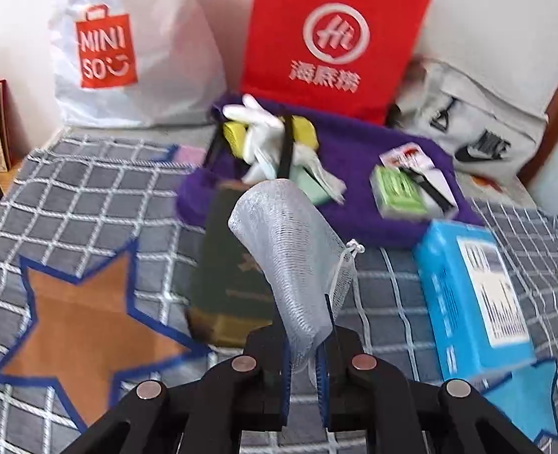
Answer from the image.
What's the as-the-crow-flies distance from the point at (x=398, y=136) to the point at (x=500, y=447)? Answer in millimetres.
455 millimeters
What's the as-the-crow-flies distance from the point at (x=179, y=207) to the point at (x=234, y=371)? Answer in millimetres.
230 millimeters
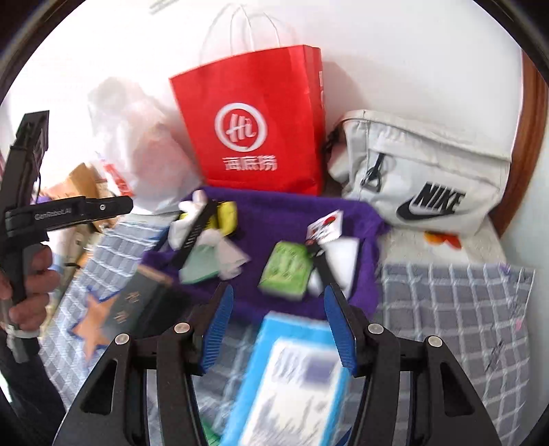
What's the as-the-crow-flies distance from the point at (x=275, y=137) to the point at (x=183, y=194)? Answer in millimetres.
230 millimeters
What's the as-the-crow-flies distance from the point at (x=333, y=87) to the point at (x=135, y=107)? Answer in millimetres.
357 millimeters
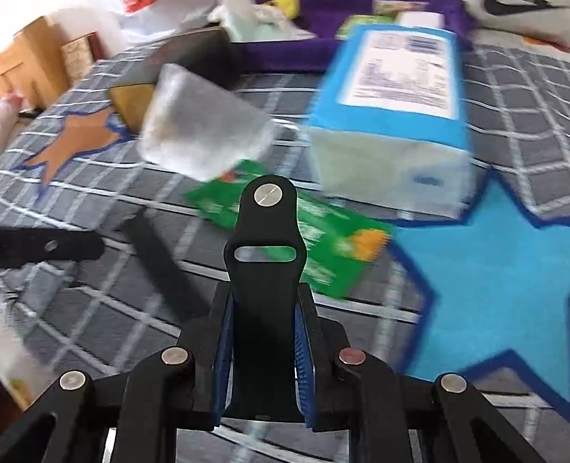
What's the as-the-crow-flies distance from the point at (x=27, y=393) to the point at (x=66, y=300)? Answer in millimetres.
75 millimeters
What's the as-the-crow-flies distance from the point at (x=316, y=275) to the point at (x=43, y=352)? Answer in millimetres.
182 millimeters
